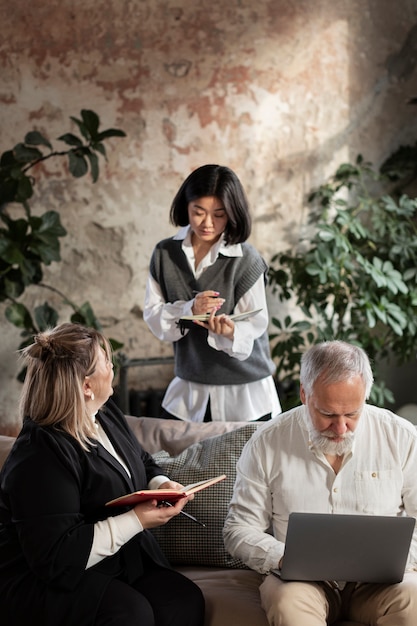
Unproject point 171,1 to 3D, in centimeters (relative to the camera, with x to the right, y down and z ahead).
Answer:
(-19, -162, 483)

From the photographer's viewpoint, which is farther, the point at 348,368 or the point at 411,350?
the point at 411,350

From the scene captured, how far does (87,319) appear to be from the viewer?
445cm

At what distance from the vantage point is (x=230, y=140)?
16.3 feet

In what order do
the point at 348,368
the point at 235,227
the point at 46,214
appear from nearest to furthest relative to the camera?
the point at 348,368, the point at 235,227, the point at 46,214

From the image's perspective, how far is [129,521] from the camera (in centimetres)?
249

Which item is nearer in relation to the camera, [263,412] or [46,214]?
[263,412]

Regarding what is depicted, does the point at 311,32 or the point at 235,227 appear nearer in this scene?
the point at 235,227

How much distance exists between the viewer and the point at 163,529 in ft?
9.68

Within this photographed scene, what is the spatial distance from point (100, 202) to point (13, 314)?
0.85 metres

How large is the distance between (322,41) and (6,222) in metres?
1.99

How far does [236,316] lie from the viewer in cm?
326

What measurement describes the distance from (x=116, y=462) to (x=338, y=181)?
9.47 ft

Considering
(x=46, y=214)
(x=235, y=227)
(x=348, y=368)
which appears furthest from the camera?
(x=46, y=214)

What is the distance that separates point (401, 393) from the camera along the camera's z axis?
17.3ft

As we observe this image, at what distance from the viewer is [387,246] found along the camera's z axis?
4.88m

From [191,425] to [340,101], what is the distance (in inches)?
98.0

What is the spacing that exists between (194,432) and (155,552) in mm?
621

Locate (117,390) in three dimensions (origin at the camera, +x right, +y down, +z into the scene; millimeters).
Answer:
(-480, 409, 4906)

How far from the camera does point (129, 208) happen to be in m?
4.90

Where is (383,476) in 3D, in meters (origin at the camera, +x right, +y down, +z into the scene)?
(0.49, 0.46, 2.60)

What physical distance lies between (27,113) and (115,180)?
56cm

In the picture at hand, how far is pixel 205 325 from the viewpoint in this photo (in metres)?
3.32
